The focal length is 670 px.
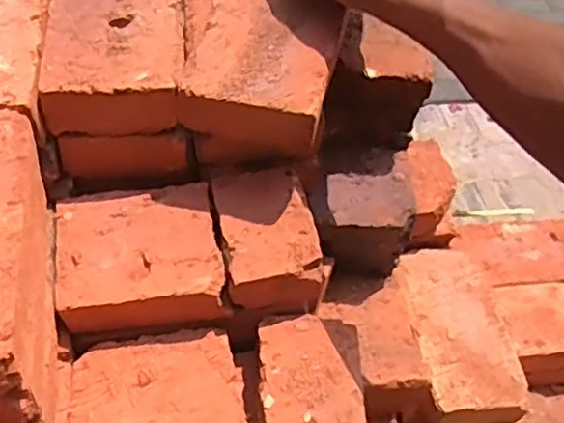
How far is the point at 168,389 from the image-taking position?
0.478 metres

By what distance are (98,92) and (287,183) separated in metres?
0.163

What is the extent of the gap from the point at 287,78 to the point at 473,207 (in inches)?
59.72

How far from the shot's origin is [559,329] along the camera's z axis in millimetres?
813

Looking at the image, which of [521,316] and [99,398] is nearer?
[99,398]

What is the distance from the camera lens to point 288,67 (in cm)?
47.5

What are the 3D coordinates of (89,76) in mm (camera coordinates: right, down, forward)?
(-136, -95, 464)

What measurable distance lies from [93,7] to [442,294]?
45.9 cm

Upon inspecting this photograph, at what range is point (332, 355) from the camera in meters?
0.509

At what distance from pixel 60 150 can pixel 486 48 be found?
31.4 centimetres

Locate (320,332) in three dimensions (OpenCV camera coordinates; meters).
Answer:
(0.029, 0.094, 0.522)

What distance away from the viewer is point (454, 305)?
720 millimetres

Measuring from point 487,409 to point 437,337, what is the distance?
8.1 cm

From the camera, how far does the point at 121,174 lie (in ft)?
1.742

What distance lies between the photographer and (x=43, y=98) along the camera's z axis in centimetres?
46.0

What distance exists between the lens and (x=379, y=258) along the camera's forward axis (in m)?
0.628

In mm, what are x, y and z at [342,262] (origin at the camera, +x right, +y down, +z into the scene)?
(56, 48, 632)

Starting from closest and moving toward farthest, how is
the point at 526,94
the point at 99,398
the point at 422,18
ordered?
the point at 526,94 → the point at 422,18 → the point at 99,398

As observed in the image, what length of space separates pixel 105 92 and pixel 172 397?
221 mm

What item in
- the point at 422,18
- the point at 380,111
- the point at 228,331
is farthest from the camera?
the point at 380,111

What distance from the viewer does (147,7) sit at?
1.669 ft

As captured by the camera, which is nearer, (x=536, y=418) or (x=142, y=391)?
(x=142, y=391)

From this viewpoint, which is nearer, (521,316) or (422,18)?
(422,18)
